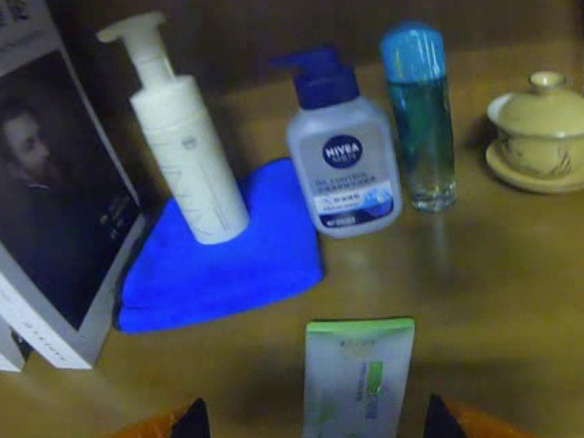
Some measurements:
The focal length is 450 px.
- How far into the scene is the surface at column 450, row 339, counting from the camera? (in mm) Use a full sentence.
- Relative to the camera, the surface at column 450, row 339 sits at a depth of 211 mm.
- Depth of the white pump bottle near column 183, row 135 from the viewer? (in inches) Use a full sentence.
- In camera coordinates, the white pump bottle near column 183, row 135 has a depth of 10.4 in.
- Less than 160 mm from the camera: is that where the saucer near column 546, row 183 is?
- Nope.
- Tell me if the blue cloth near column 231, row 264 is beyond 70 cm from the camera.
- Nope.
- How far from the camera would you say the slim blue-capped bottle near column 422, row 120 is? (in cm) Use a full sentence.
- In camera coordinates, the slim blue-capped bottle near column 422, row 120 has a depth of 25.3 cm.
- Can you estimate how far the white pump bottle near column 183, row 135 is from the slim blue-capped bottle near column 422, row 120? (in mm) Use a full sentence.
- The distance separating the slim blue-capped bottle near column 422, row 120 and the white pump bottle near column 183, row 135 is roughly 144 mm.
